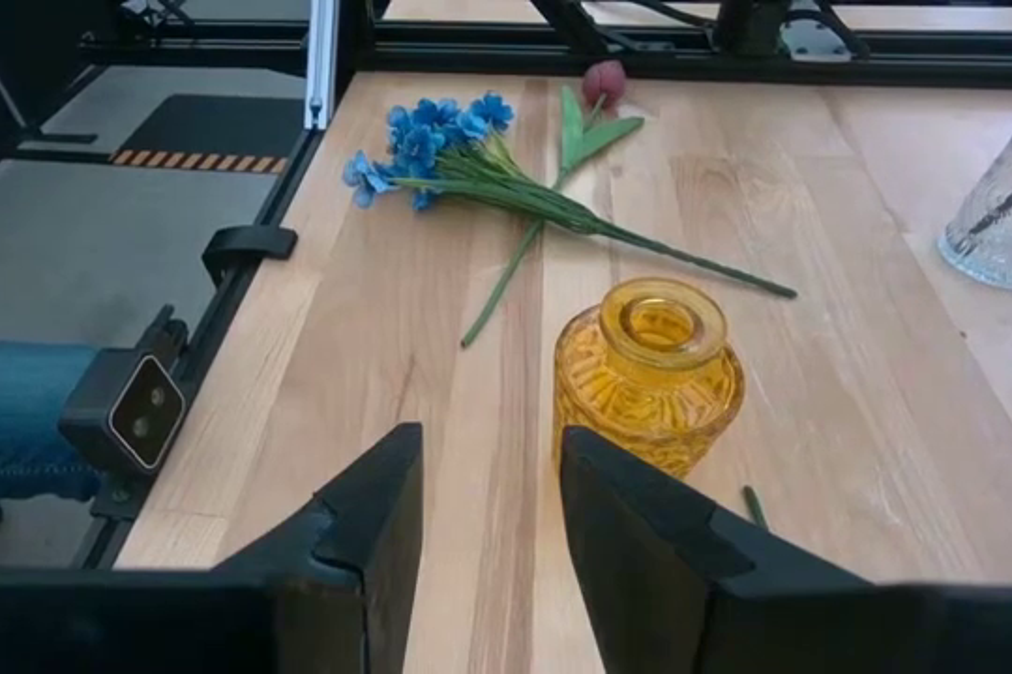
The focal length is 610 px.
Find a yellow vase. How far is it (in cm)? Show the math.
Position in the image: (647, 375)
Endpoints: (555, 360), (744, 389)
Size in pixels = sqrt((744 - 555)^2 + (389 - 360)^2) = 191 px
Actual size ≈ 7.1 cm
Distance from the camera = focal length * actual size / size in pixels = 610 * 7.1 / 191 = 22.7 cm
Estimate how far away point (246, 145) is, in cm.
204.6
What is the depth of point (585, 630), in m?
0.243
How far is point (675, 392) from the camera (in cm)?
21.8
